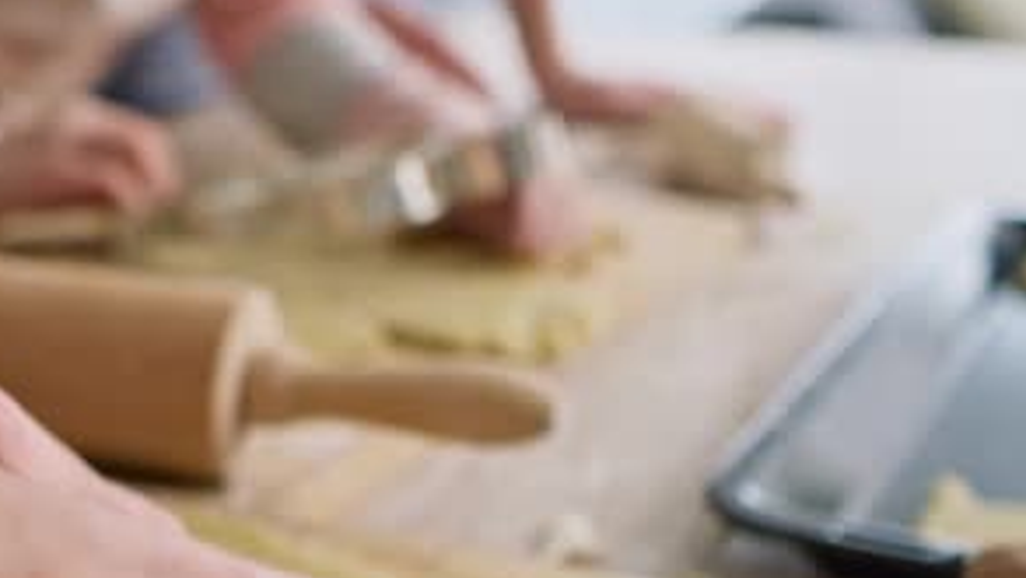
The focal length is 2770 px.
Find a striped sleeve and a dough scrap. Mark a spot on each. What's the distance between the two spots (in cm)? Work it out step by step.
Striped sleeve: pixel (313, 19), depth ~ 134.9 cm
Dough scrap: pixel (411, 296), depth ~ 119.6 cm
Difference across the image ~ 14.3 cm
Depth difference = 134.9 - 119.6 = 15.3 cm
Straight-line distance = sqrt(difference across the image**2 + depth difference**2) = sqrt(14.3**2 + 15.3**2) = 20.9 cm
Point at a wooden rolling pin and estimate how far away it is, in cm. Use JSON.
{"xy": [155, 359], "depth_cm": 97.0}
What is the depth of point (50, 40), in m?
1.32
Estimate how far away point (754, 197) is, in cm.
137.6
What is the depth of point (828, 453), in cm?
100.6
